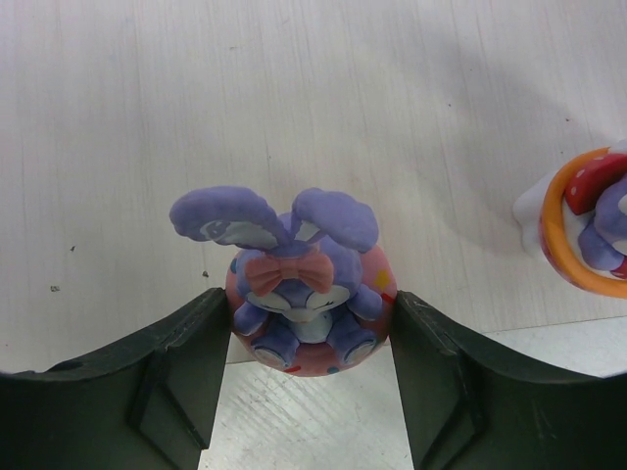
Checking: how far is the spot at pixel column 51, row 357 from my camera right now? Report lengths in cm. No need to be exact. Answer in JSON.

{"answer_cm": 18}

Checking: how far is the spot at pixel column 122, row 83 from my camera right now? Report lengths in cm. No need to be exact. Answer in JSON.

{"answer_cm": 19}

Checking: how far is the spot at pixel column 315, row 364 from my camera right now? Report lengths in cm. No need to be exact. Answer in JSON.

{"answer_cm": 13}

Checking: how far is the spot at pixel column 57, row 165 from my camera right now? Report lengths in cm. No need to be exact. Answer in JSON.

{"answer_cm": 18}

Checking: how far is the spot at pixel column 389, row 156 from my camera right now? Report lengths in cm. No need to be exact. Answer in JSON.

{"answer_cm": 17}

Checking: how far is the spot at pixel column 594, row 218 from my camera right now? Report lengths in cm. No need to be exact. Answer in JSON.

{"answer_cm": 11}

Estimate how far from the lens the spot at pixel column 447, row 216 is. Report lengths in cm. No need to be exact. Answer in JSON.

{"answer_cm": 16}

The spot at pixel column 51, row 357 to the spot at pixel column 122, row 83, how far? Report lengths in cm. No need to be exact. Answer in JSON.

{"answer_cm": 13}

